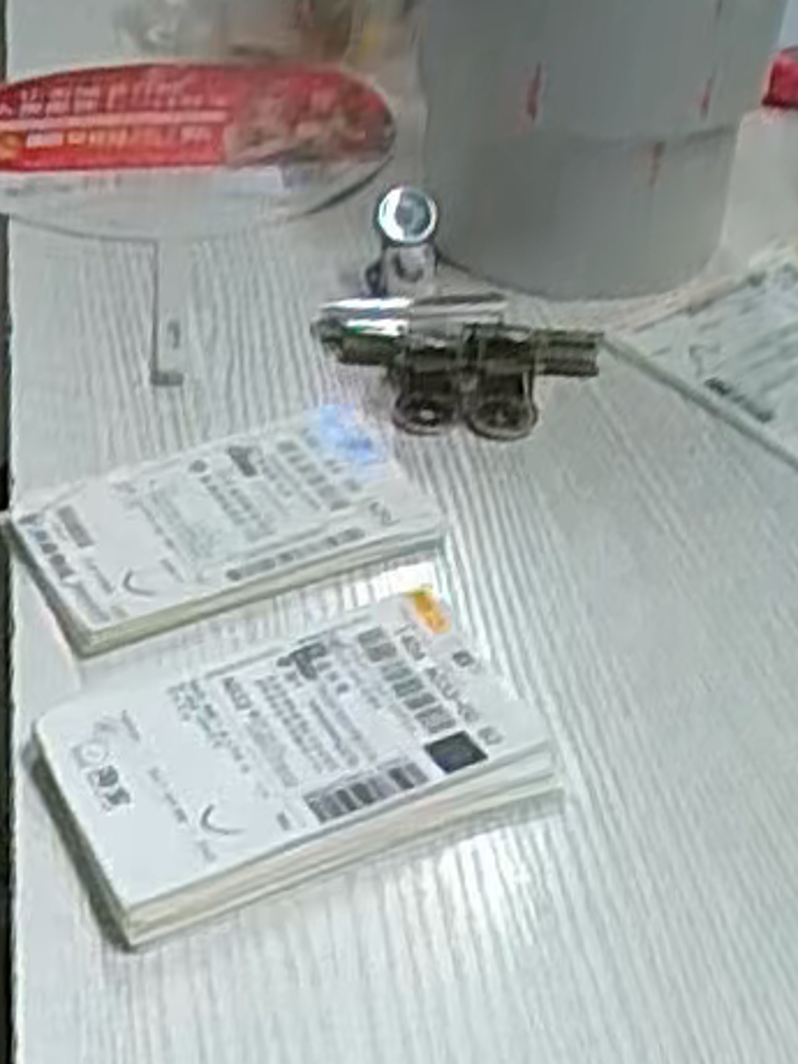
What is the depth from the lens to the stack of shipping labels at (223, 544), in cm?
52.7
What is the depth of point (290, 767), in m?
0.43
